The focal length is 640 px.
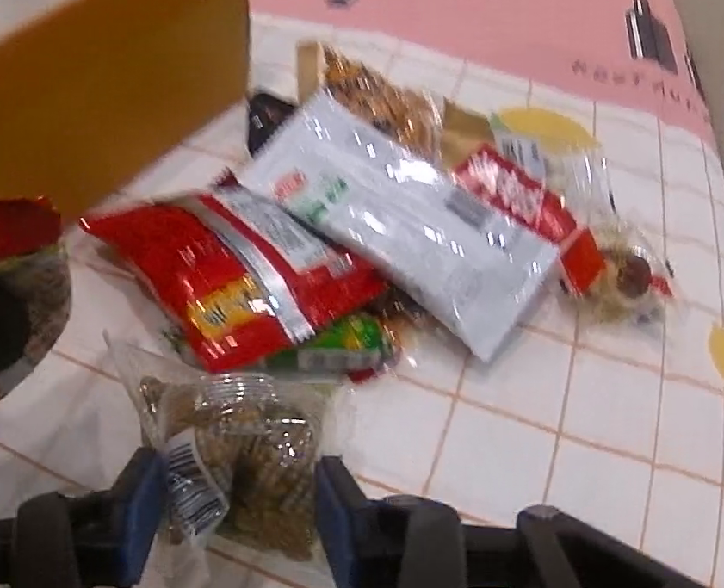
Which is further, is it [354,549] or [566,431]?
[566,431]

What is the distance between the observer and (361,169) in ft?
0.98

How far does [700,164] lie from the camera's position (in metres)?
0.38

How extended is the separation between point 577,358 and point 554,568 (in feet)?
0.69

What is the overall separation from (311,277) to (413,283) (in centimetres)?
4.5

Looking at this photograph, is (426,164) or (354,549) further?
(426,164)

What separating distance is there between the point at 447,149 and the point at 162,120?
6.00 inches

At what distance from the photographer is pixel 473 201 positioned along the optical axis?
0.983 ft

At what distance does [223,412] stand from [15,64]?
18.6 cm

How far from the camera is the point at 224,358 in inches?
8.87

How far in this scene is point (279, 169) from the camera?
295 millimetres

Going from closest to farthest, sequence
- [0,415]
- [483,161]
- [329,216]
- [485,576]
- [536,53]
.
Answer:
[485,576]
[0,415]
[329,216]
[483,161]
[536,53]

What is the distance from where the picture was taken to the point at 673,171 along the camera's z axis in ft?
1.20

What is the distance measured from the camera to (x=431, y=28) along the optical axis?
0.44 m

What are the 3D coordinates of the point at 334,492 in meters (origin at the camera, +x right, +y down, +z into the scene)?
(-0.004, 0.037, 0.116)

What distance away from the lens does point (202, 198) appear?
0.911 feet

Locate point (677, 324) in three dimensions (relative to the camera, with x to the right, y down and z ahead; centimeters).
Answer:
(15.7, 1.3, 29.2)
